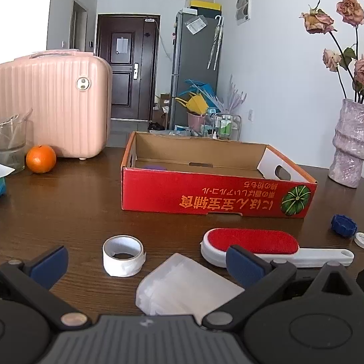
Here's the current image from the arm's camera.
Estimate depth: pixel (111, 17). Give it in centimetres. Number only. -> 378.5
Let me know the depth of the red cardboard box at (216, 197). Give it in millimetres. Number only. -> 370
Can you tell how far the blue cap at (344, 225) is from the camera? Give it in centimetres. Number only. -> 36.4
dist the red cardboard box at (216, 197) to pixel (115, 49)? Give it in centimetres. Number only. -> 465.8
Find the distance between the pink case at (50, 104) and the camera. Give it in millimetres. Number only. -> 451
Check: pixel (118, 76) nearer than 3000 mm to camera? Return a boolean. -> False
